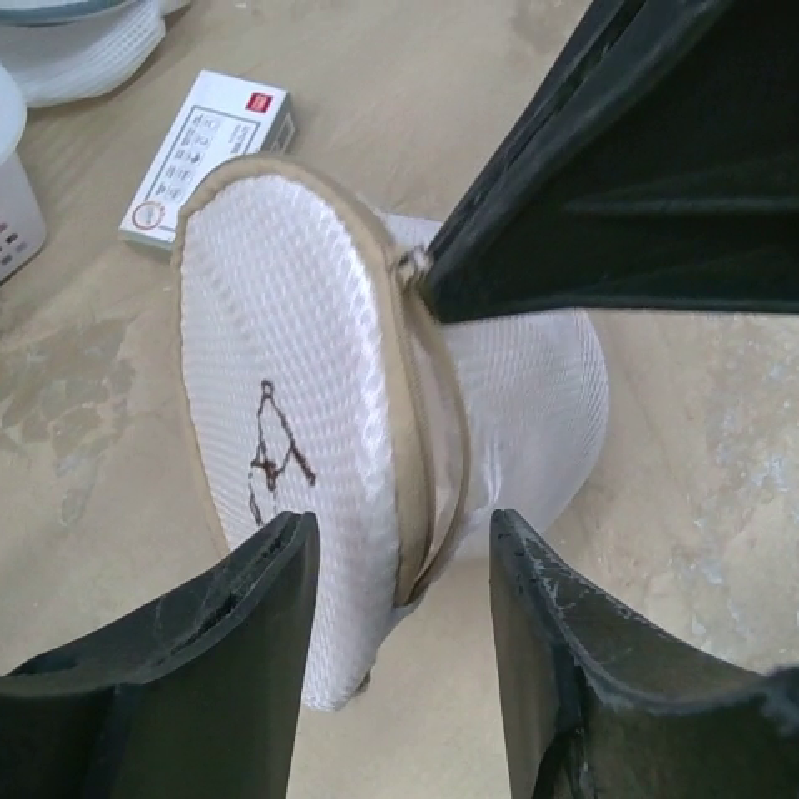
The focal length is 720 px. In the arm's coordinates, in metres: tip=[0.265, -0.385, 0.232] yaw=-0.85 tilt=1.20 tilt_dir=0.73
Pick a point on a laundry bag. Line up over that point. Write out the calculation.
Laundry bag: at (390, 423)
Spot straight below the gripper: (402, 524)
Gap right in the picture ≈ -0.002 m
Gap up in the picture ≈ 0.019 m
Picture right, in the arm's axes = (cos(yaw), sin(yaw)) = (cos(-0.85), sin(-0.85)) = (0.660, -0.751)
Picture up, in the arm's axes = (-sin(yaw), cos(yaw)) = (0.751, 0.660)
Move = gap right × picture right + gap up × picture up = -0.002 × (0.660, -0.751) + 0.019 × (0.751, 0.660) = (0.013, 0.014) m
New position = tip + move = (0.265, -0.385) + (0.013, 0.014) = (0.278, -0.371) m
Distance to move = √(0.013² + 0.014²) = 0.019 m
Lined up before the move (within 0.02 m)? 0.019 < 0.02, so yes
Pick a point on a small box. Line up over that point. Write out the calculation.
Small box: at (233, 120)
Spot straight below the gripper: (402, 524)
Gap right in the picture ≈ -0.108 m
Gap up in the picture ≈ 0.259 m
Picture right, in the arm's axes = (cos(yaw), sin(yaw)) = (cos(-0.85), sin(-0.85)) = (0.660, -0.751)
Picture up, in the arm's axes = (-sin(yaw), cos(yaw)) = (0.751, 0.660)
Move = gap right × picture right + gap up × picture up = -0.108 × (0.660, -0.751) + 0.259 × (0.751, 0.660) = (0.123, 0.252) m
New position = tip + move = (0.265, -0.385) + (0.123, 0.252) = (0.388, -0.133) m
Distance to move = √(0.123² + 0.252²) = 0.280 m
Lined up before the move (within 0.02 m)? 0.280 ≥ 0.02, so no
